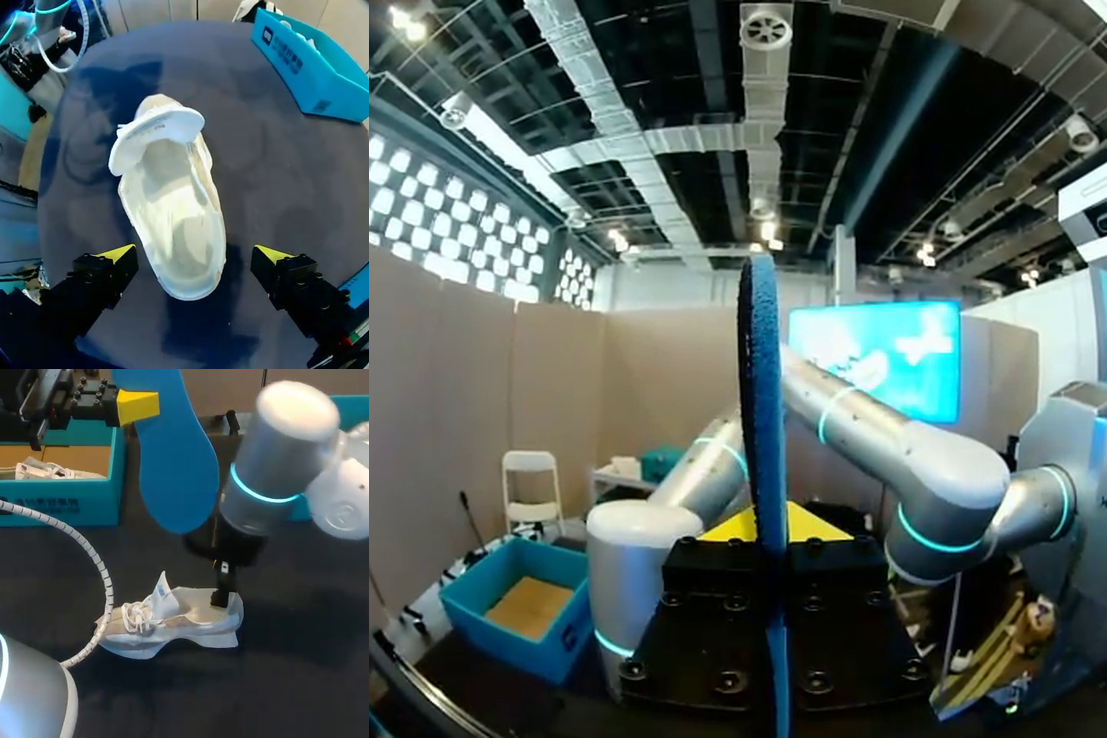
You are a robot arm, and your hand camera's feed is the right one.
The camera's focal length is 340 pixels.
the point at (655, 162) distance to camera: 4.4 meters
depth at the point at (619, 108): 3.2 meters
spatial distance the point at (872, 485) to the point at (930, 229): 6.1 meters
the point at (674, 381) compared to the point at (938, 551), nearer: The point at (938, 551)
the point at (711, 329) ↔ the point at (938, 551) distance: 2.3 meters
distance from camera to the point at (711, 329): 2.5 meters
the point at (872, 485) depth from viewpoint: 2.1 meters
